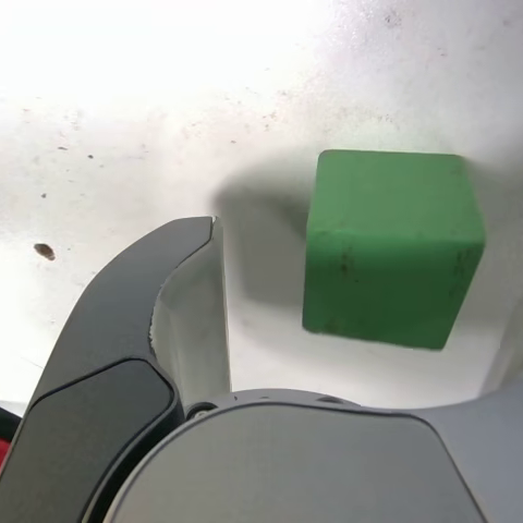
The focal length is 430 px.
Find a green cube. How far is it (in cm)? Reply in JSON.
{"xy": [397, 231], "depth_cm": 9.9}
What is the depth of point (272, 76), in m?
0.118
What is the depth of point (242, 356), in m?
0.213
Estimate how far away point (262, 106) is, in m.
0.125
